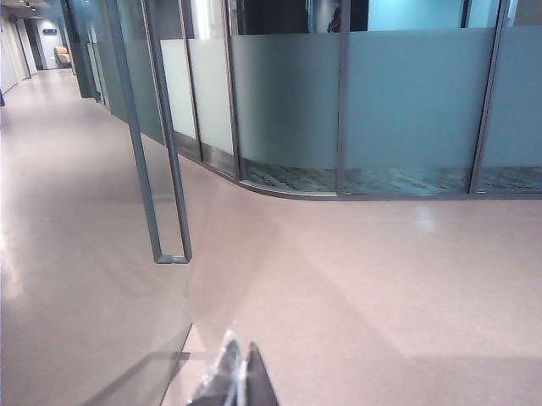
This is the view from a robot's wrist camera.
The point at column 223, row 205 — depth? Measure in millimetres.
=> About 2891 mm from the camera.
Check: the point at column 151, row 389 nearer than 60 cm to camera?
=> no
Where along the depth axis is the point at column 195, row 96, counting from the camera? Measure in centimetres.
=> Roughly 344.2 cm from the viewpoint.
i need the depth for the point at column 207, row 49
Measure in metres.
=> Somewhere near 3.045 m.
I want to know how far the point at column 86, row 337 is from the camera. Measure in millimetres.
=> It's roughly 1639 mm from the lens.
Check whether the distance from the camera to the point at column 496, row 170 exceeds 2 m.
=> yes
